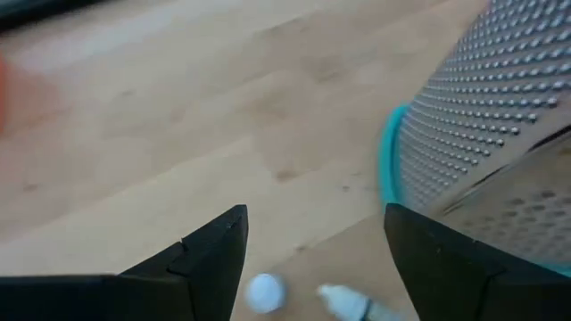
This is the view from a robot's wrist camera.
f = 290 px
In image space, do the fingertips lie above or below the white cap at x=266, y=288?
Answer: above
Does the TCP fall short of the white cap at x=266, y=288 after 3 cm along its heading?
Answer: nope
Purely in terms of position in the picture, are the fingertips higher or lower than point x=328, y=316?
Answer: higher
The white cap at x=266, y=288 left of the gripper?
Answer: yep
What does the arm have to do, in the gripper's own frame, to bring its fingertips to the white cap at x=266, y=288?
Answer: 2.1 cm to the left, 5.3 cm down, 1.8 cm forward
